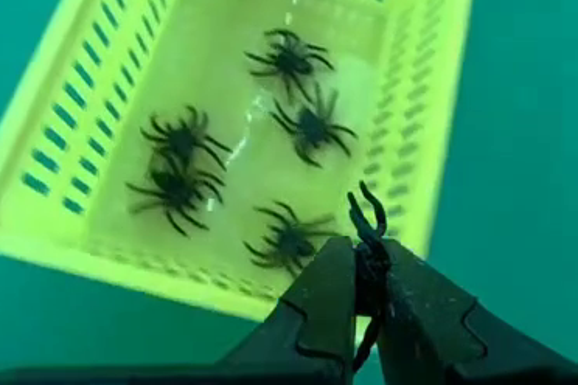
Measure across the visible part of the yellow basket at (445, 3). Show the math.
Physical span ≈ 11.6 cm
Edges: (40, 46), (450, 125)
Span in the image = √((450 − 40)² + (125 − 46)²) = 418 px
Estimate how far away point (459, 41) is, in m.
0.158
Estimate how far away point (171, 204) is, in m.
0.177
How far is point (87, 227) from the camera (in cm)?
16.8
